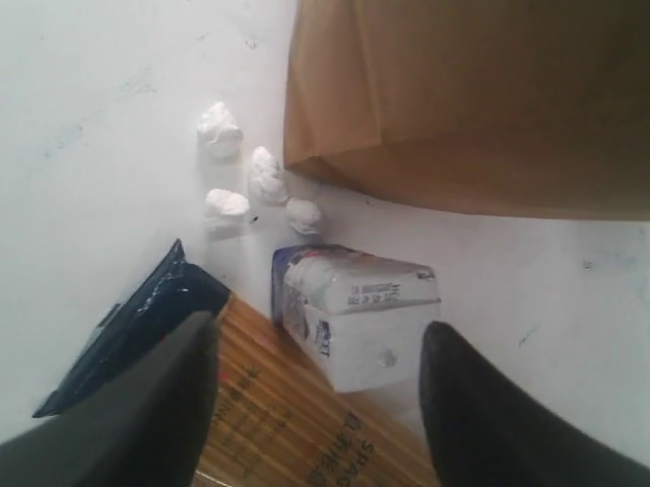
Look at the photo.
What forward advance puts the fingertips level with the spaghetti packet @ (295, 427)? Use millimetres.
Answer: approx. 97 mm
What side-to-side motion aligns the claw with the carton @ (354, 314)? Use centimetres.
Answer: right: 1.1 cm
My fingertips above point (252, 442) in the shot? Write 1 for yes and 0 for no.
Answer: 1
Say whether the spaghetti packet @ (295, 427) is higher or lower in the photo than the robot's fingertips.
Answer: lower
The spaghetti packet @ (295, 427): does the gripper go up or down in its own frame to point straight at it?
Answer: down
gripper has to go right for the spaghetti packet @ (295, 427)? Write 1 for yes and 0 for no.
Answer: 0
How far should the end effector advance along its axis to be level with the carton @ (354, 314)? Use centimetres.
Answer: approx. 4.4 cm
